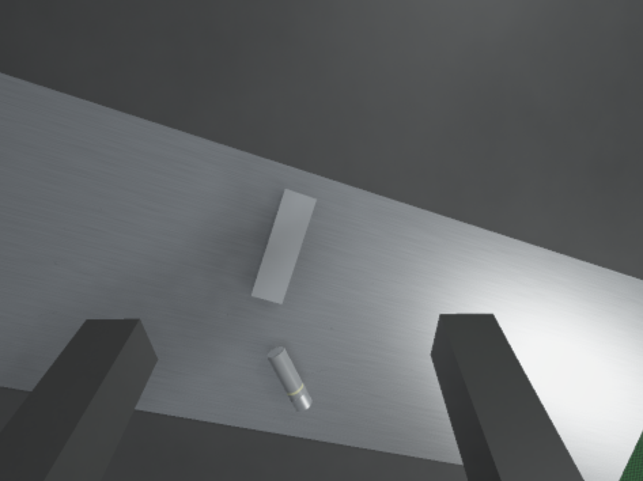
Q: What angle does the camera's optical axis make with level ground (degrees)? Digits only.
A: 79
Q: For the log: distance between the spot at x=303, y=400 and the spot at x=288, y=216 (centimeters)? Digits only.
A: 14
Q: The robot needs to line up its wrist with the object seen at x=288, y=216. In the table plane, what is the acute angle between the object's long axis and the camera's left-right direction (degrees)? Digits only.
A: 71
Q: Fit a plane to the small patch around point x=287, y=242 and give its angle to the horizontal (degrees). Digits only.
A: 0
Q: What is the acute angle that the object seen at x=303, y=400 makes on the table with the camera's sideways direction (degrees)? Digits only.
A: 66
